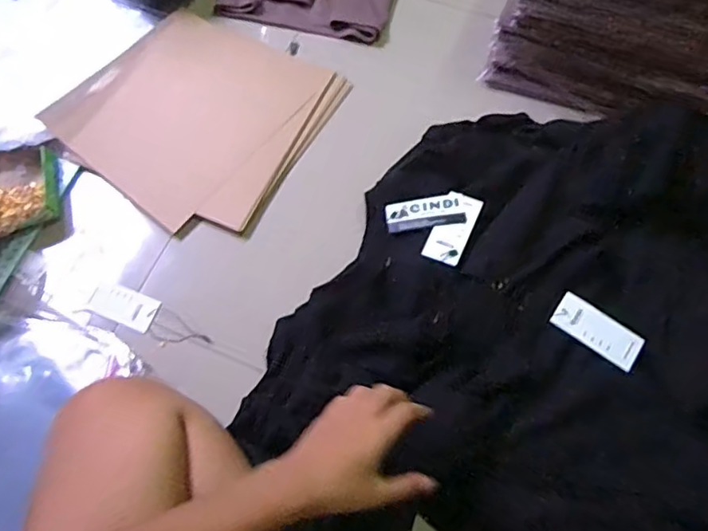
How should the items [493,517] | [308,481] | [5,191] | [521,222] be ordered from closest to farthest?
1. [308,481]
2. [493,517]
3. [521,222]
4. [5,191]

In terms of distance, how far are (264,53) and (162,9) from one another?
0.17m

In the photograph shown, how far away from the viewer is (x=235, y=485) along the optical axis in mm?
422

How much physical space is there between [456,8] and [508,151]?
0.28 metres

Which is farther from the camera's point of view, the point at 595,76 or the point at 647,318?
the point at 595,76

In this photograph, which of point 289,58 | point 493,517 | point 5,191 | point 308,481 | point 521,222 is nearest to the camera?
point 308,481

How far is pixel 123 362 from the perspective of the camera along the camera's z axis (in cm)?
65.1

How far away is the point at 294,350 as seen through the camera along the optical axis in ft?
2.07

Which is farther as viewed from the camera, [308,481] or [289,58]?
[289,58]

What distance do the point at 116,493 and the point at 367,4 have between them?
70.8cm

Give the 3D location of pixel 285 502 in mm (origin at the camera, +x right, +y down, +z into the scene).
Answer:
(-49, 166, 415)

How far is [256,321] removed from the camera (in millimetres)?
658

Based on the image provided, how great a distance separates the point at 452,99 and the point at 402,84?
72mm

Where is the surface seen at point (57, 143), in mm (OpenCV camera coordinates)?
(-377, -155, 728)

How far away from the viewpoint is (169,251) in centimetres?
69.8

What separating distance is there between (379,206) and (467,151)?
128mm

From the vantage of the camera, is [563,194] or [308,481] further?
[563,194]

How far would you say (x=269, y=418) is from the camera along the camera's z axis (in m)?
0.58

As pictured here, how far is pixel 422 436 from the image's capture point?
0.57 metres

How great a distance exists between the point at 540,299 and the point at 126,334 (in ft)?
1.51

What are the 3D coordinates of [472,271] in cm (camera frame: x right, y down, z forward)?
(12.9, 0.6, 63.7)

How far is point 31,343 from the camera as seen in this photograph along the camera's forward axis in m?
0.67

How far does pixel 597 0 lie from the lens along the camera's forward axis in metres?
0.65
